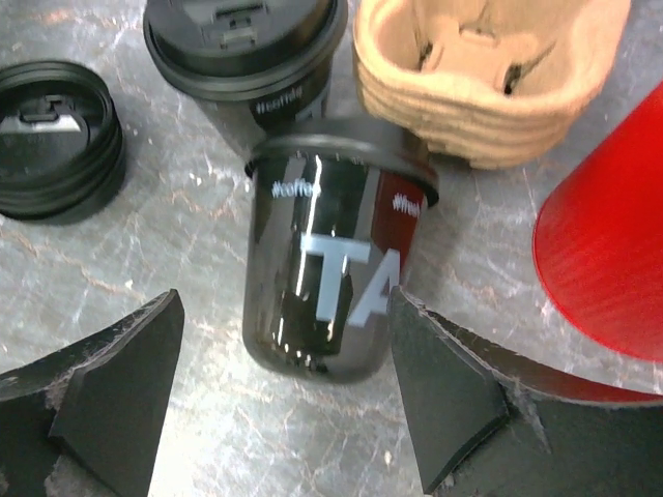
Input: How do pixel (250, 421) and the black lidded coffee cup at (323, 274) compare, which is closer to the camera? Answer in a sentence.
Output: The black lidded coffee cup at (323, 274) is the nearer one.
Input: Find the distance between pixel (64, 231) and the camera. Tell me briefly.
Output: 26.5 centimeters, roughly.
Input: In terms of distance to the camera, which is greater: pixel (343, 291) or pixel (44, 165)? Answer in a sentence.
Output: Pixel (44, 165) sits farther back.
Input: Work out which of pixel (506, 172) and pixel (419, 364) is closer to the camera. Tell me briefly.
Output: Looks like pixel (419, 364).
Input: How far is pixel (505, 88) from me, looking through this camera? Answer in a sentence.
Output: I'd estimate 23.9 centimeters.
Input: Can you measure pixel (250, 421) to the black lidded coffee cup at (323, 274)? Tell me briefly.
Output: 10.2 centimeters or so.
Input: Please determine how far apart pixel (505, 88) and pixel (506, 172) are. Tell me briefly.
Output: 4.7 centimeters
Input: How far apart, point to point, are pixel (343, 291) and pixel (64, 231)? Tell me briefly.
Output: Roughly 19.6 centimeters in a straight line.
